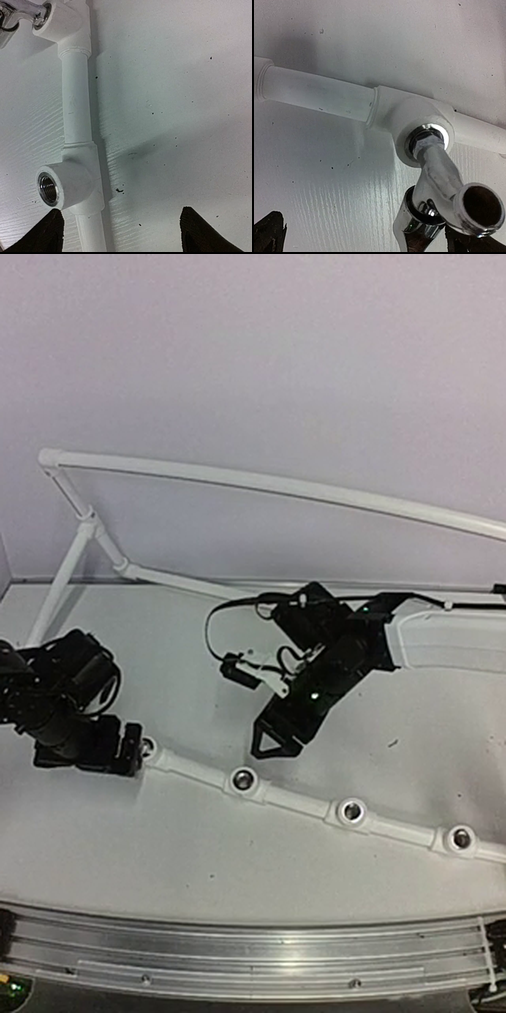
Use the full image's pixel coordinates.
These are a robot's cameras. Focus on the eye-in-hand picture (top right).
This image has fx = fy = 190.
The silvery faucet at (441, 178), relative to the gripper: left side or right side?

right

